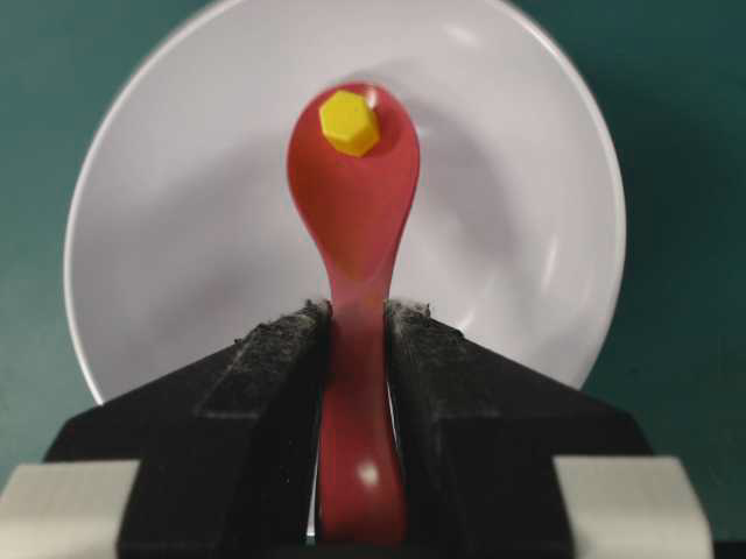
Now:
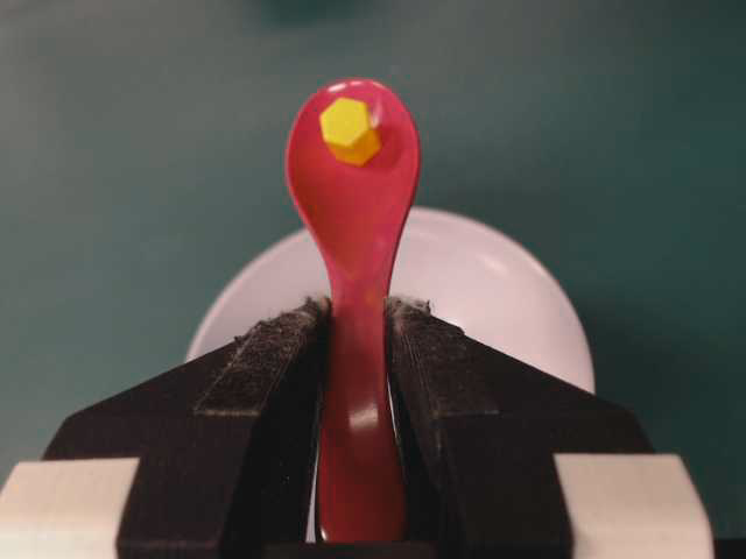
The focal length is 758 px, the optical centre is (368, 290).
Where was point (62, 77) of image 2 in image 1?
out of view
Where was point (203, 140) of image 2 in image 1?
out of view
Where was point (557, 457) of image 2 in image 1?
on the gripper
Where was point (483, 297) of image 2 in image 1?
[455, 82]
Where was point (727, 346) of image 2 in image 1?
out of view
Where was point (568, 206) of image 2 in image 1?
out of view
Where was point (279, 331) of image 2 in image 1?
on the gripper
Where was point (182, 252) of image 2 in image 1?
[61, 63]
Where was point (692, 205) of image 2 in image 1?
out of view
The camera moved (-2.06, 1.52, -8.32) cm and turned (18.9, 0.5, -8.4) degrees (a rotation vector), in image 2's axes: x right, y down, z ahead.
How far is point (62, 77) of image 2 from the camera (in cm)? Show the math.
Same point in image 1: out of view, so can't triangulate
Estimated depth ≈ 49.6 cm
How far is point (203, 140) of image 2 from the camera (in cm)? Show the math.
Same point in image 1: out of view, so can't triangulate
Estimated depth ≈ 44.3 cm
